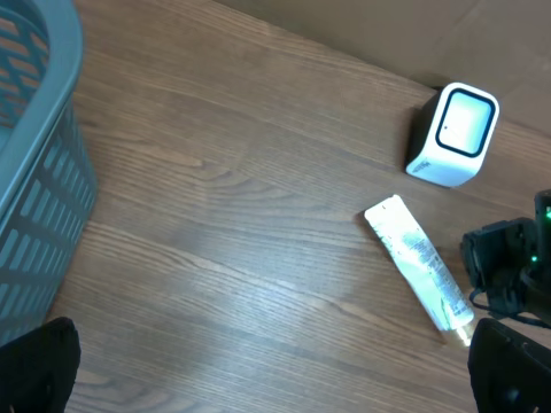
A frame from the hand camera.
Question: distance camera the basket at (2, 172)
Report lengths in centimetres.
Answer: 19

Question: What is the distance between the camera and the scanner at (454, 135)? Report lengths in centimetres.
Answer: 51

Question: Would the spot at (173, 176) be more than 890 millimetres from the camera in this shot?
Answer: No.

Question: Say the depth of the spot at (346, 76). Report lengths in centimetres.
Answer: 58

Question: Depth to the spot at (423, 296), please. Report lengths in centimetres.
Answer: 49

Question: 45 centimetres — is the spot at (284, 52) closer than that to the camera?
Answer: No.

